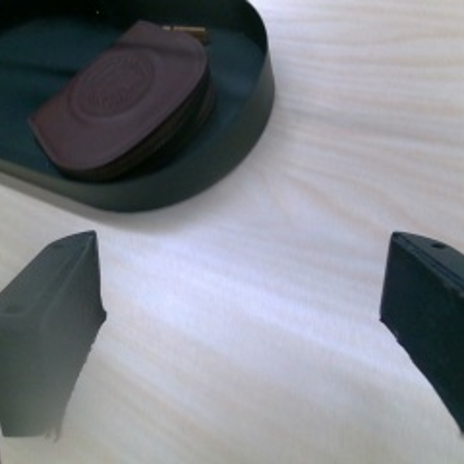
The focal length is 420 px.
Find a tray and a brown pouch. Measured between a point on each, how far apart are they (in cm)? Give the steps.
Tray: pixel (202, 184), depth ≈ 22.2 cm
Brown pouch: pixel (124, 97), depth ≈ 23.7 cm
Gap across the image ≈ 6.7 cm
Depth gap = 23.7 − 22.2 = 1.5 cm
Straight-line distance = √(gap across the image² + depth gap²) = √(6.7² + 1.5²) = 6.9 cm
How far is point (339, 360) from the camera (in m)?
0.171
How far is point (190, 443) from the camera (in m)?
0.171
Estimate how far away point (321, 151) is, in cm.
21.7
